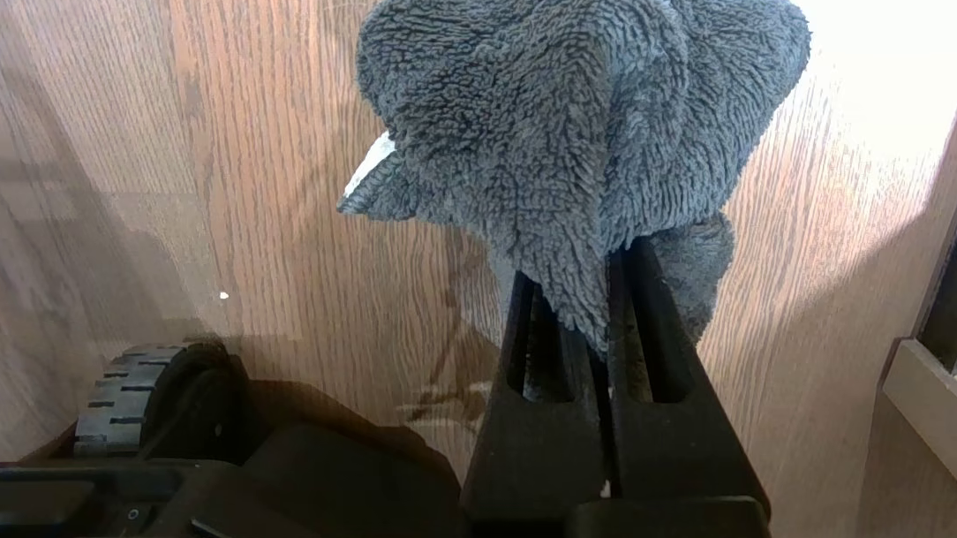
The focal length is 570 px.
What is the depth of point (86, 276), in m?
0.522
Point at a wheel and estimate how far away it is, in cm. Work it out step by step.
Position in the image: (163, 400)
Edge pixels: (88, 400), (240, 400)
Apparent size = 240 - 88 = 152 px
Real size ≈ 12.8 cm
Distance from the camera = focal length × real size / apparent size = 570 × 12.8 / 152 = 48.0 cm
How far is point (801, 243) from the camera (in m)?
0.526
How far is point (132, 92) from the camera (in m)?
0.449
